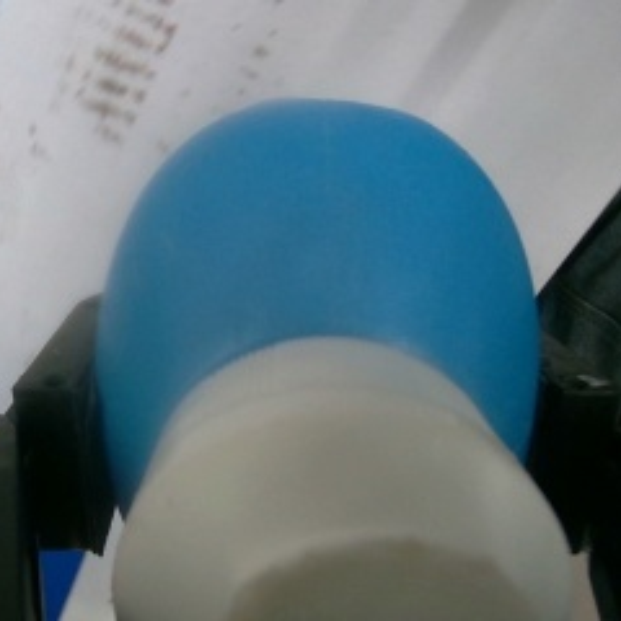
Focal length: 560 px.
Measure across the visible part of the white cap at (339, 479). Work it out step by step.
Real span ≈ 3.7 cm
Edges: (146, 479), (529, 479)
Apparent span = 529 − 146 = 383 px
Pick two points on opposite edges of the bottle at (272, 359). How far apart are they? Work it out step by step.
Real span ≈ 6.5 cm
Edges: (96, 361), (536, 358)
Apparent span = √((536 − 96)² + (361 − 358)²) = 440 px
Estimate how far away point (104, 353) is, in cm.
8.4
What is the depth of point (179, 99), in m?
0.267
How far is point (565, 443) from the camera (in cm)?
7.8
